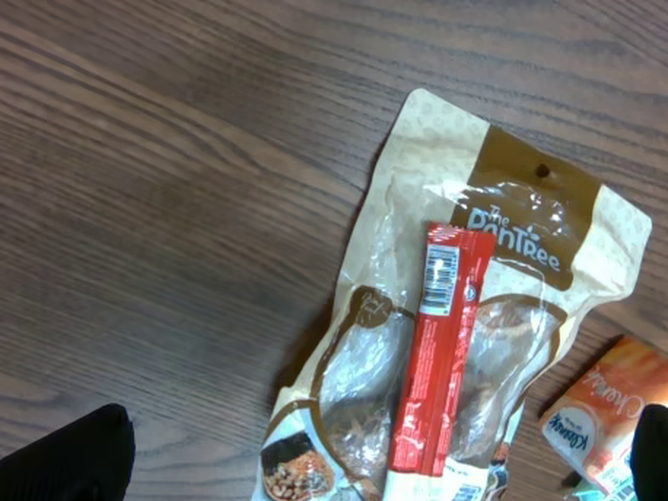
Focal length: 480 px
In the frame, which way do you look from the small orange packet to find the cream-and-brown snack bag at x=463, y=176: down or up?
[A] up
[B] down
A
Looking at this photo, which direction (right or left) should the gripper shift to avoid the cream-and-brown snack bag at x=463, y=176?
[A] left
[B] right
A
What displacement of the red stick pack at x=458, y=253, in camera-frame left/right, up/down and forward/back, would make it coincide with the small orange packet at x=633, y=379?
[A] left 99 mm; up 66 mm; forward 29 mm
[B] left 99 mm; down 66 mm; forward 29 mm
[C] right 99 mm; up 66 mm; forward 29 mm
[D] right 99 mm; down 66 mm; forward 29 mm
D
